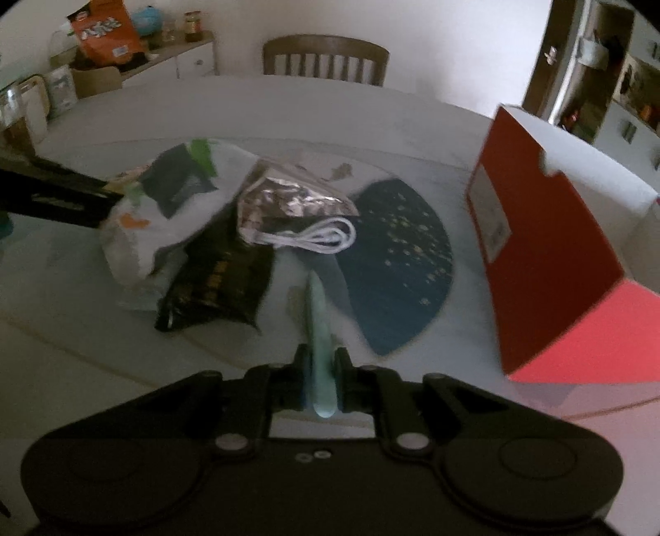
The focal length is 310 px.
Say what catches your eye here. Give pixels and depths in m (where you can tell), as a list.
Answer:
- red open box [549,256]: 0.143 m
- coiled white cable [326,237]
- foil pouch [293,198]: 0.199 m
- black packet [219,280]: 0.157 m
- dark blue fan [400,264]: 0.224 m

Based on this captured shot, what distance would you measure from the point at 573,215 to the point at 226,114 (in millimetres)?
433

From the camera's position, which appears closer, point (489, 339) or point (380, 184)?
point (489, 339)

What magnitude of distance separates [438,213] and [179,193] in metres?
0.220

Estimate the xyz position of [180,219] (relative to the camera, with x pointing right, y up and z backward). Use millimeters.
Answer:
(-84, 36, -163)

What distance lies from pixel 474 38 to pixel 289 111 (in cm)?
100.3

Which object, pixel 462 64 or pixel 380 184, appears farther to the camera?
pixel 462 64

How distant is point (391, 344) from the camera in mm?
183

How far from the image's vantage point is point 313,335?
0.511ft

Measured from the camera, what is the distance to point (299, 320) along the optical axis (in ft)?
0.616

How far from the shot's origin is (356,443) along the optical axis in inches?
2.26

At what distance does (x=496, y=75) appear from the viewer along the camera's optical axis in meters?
0.876

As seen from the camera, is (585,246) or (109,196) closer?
(585,246)

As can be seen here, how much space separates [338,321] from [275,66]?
110.5 centimetres

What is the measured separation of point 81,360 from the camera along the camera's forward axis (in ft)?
0.497

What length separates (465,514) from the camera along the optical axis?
0.035 m

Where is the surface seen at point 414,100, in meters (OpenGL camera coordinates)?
(0.170, 0.340, -0.484)

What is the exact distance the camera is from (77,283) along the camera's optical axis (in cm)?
18.7
